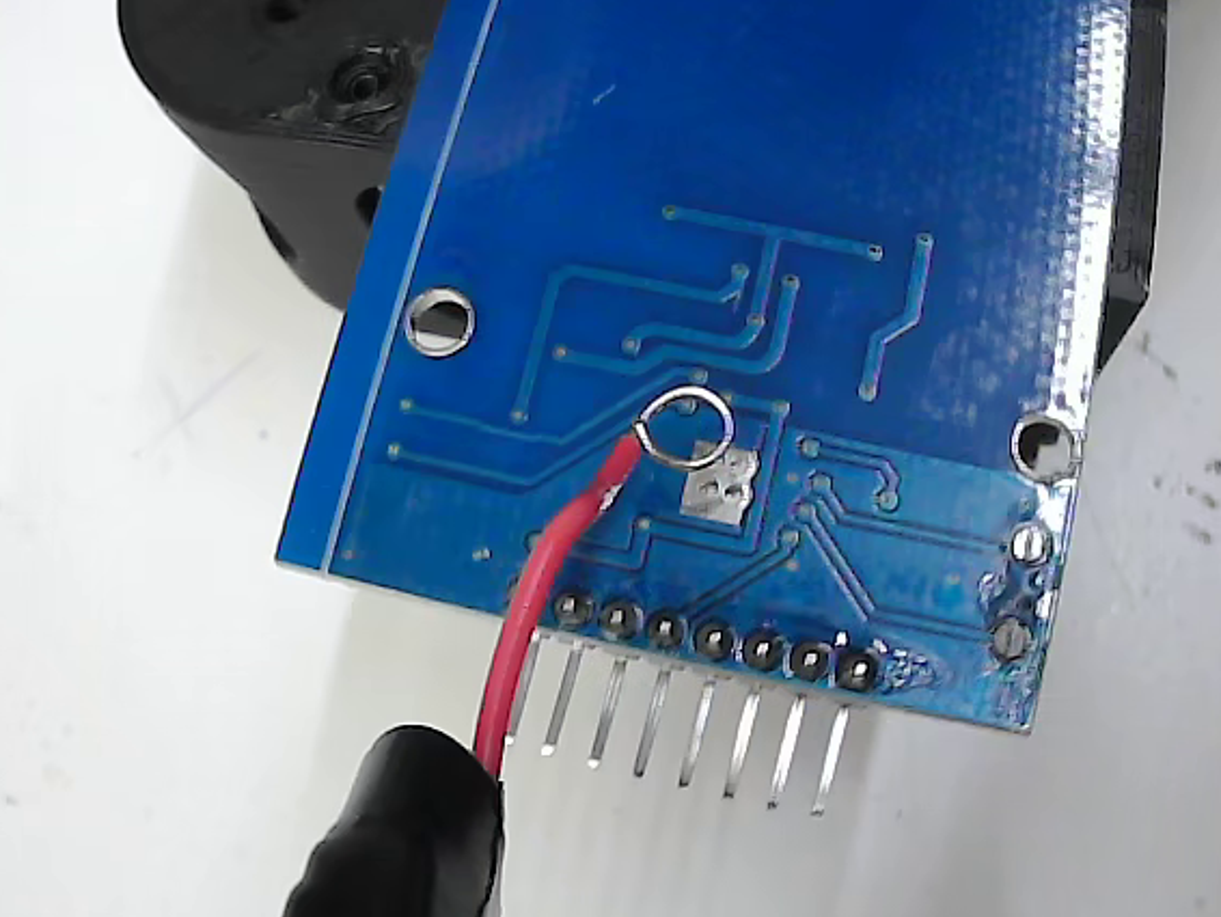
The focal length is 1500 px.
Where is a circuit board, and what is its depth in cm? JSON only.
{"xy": [786, 171], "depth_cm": 16.6}
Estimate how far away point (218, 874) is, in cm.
23.2
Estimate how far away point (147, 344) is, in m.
0.26
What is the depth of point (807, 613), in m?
0.15
